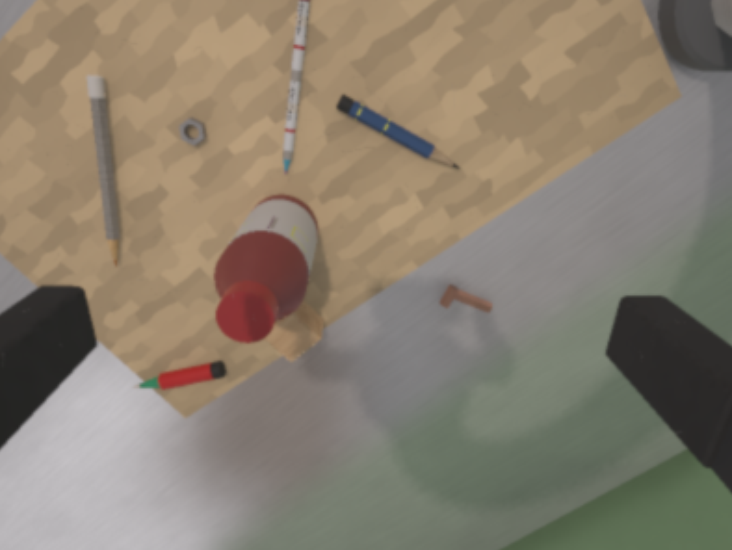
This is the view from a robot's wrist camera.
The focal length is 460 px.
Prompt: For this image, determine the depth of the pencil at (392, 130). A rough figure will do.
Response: ~32 cm.

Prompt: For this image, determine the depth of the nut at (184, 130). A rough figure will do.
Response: ~32 cm.

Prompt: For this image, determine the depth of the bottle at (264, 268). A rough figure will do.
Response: ~25 cm.

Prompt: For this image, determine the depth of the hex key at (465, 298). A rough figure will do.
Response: ~38 cm.

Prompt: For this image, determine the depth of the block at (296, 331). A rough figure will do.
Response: ~36 cm.

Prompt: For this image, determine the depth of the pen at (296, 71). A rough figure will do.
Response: ~31 cm.

